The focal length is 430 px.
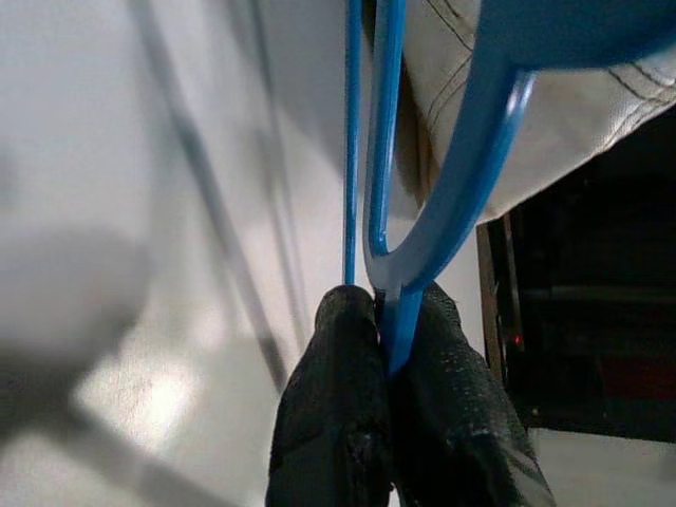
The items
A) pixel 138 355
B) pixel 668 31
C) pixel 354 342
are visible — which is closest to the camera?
pixel 668 31

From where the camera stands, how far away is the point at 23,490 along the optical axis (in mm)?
74

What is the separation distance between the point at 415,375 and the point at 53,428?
0.223 feet

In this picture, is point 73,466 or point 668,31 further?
point 73,466

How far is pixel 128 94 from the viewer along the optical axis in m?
0.097

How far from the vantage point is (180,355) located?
0.106m

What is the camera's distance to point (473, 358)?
7.0 centimetres

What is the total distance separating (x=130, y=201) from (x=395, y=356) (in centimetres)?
6.8

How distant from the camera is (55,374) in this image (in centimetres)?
8.1

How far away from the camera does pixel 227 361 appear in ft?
0.394

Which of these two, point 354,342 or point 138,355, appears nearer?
point 354,342

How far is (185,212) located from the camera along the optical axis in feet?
0.358

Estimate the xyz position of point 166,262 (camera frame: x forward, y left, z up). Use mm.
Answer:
(104, 41, -3)

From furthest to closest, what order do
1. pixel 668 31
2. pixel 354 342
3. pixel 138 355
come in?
pixel 138 355, pixel 354 342, pixel 668 31

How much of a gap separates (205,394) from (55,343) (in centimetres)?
4.2

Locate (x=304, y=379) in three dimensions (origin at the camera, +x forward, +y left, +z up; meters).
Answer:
(0.064, 0.005, -0.020)

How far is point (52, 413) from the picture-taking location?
8.0cm

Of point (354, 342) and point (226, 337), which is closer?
point (354, 342)

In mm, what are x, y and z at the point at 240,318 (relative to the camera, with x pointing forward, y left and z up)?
(125, 28, -20)

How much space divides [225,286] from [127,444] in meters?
0.045

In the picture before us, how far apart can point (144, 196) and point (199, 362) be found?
1.74 inches

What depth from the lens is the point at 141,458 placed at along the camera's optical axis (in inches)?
3.74
